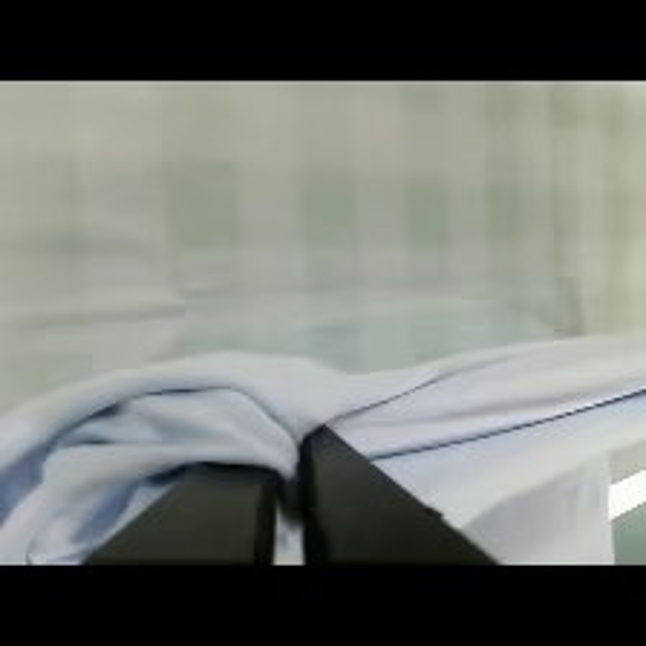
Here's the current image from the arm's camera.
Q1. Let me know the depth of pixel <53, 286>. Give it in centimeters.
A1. 27.5

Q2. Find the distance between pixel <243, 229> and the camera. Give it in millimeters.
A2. 328

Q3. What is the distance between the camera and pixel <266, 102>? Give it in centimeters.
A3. 33.4

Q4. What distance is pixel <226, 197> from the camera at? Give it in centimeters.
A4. 32.2

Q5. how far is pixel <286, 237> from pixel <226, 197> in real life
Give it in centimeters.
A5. 3.8

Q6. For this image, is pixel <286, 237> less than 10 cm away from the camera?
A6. no

